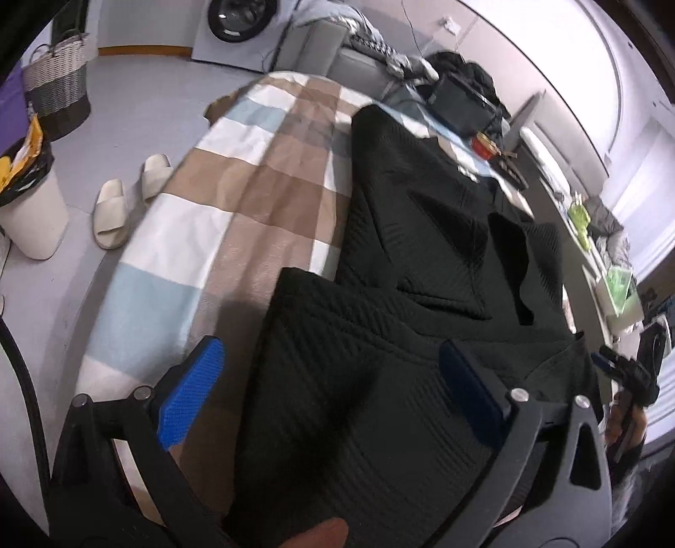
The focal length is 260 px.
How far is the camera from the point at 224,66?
1.44 meters

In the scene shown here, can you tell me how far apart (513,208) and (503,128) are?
5.282ft

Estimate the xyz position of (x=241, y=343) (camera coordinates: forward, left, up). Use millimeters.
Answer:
(158, 59, -51)

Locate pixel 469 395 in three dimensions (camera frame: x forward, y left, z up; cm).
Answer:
(7.8, -5.2, -4.8)

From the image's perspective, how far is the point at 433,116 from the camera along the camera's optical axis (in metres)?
1.00

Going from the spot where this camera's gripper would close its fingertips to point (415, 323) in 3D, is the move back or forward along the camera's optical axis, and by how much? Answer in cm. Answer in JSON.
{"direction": "forward", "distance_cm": 6.9}

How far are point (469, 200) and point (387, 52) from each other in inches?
65.55

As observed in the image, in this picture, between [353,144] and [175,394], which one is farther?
[353,144]

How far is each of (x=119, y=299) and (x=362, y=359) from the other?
0.537 feet

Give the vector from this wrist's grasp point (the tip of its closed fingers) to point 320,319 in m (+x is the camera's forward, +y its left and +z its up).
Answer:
(0.015, 0.005, 0.005)

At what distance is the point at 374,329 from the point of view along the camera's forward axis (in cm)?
15.3

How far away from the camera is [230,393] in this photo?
0.14m

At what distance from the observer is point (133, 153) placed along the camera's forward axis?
0.81 meters

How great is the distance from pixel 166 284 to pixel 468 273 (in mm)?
299

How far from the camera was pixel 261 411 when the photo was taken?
0.12 meters

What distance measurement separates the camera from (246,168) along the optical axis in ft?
0.77

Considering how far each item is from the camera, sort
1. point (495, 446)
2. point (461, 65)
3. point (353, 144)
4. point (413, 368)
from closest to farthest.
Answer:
point (495, 446) → point (413, 368) → point (353, 144) → point (461, 65)

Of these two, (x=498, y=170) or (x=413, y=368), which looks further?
(x=498, y=170)

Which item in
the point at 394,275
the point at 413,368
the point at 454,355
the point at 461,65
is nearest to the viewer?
the point at 454,355

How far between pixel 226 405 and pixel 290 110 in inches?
14.41

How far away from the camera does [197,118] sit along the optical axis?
105.9 centimetres

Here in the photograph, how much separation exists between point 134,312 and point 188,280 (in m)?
0.05

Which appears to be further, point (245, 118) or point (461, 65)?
point (461, 65)

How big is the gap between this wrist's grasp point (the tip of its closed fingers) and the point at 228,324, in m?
0.07

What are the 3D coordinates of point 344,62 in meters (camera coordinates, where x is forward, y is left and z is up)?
(1.262, -0.092, 1.298)

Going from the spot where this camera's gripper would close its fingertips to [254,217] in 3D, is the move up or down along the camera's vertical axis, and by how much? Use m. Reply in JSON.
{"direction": "up", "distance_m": 0.076}

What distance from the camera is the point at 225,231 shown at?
0.19 m
